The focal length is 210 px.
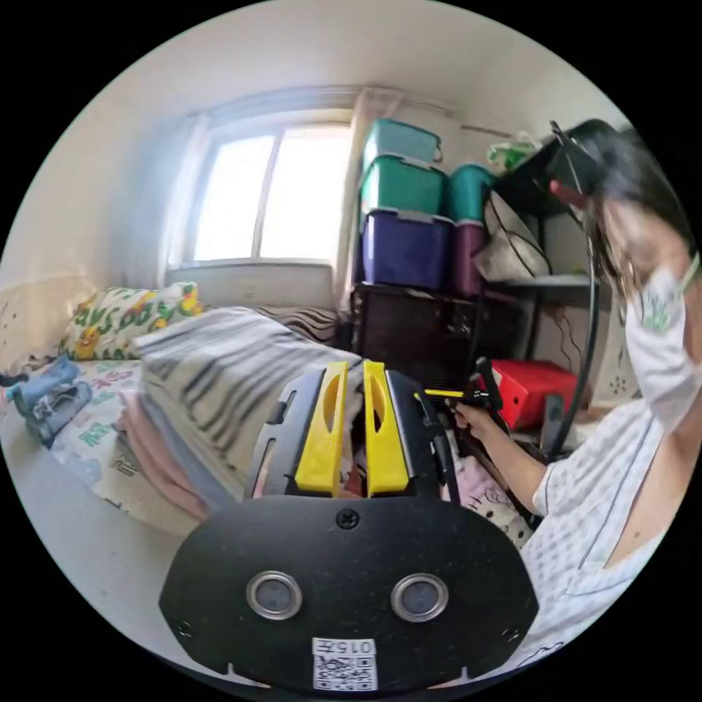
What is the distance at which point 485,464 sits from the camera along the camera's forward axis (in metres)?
0.35

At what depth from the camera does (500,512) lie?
0.863ft

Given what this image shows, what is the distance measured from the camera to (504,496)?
28.6cm
